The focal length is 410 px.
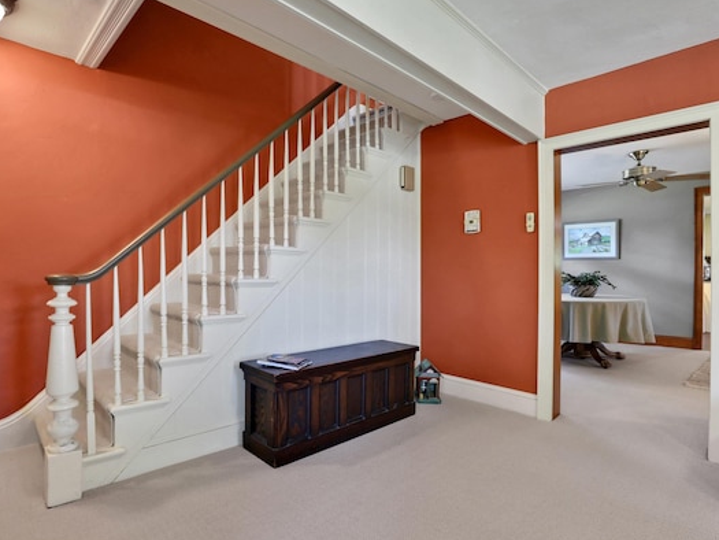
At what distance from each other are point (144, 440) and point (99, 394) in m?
0.39

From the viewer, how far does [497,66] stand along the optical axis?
2.51 meters

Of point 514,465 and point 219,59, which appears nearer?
point 514,465

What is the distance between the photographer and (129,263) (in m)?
2.76

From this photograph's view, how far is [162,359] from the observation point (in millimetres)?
2128

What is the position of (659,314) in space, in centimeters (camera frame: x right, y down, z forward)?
(428, 65, 618)

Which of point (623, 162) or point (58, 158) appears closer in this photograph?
point (58, 158)

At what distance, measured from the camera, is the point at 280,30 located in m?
1.78

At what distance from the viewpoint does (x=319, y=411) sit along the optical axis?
2403mm

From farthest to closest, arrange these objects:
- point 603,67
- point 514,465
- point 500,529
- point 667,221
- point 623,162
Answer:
point 667,221
point 623,162
point 603,67
point 514,465
point 500,529

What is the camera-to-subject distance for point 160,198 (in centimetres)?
292

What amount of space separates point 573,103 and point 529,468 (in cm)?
233

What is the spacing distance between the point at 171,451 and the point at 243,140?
2.37 meters

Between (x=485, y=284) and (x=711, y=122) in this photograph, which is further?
(x=485, y=284)

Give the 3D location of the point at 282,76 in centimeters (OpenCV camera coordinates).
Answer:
(-69, -172, 369)

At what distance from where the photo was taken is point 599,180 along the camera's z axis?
6352mm

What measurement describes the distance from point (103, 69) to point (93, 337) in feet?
5.76

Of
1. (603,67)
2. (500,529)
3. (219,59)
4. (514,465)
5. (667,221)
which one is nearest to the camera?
(500,529)

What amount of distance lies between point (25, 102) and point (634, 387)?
516cm

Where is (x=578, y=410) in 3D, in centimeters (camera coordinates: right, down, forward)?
(166, 107, 323)

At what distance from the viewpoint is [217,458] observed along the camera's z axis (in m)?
2.26

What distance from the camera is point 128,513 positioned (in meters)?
1.72

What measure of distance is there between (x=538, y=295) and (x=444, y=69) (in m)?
1.75
